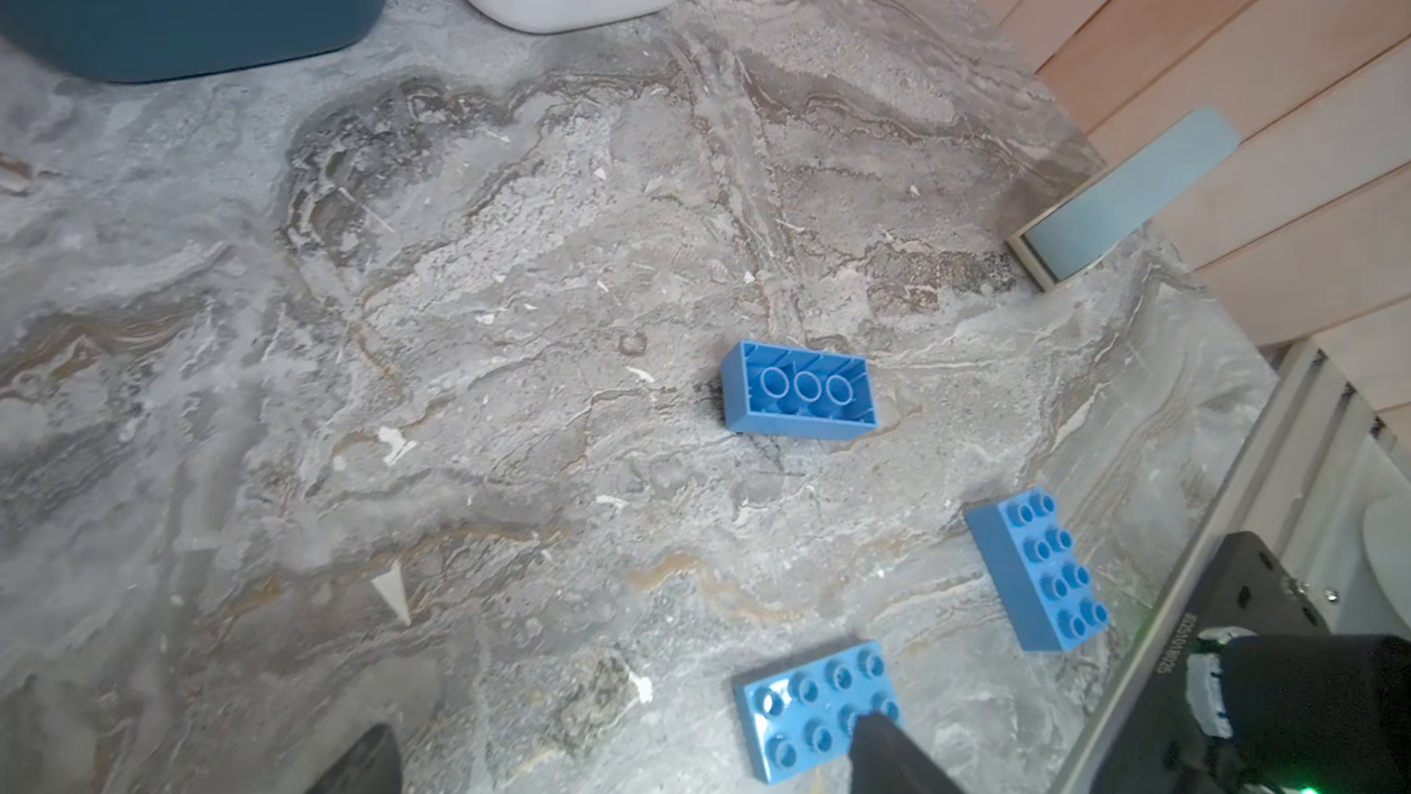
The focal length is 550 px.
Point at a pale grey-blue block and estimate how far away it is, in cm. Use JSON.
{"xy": [1135, 190], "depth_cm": 30.4}
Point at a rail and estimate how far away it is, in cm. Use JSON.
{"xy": [1228, 521], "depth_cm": 32.6}
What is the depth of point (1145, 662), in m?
0.28
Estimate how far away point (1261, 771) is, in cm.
25.5
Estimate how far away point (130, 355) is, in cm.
18.5
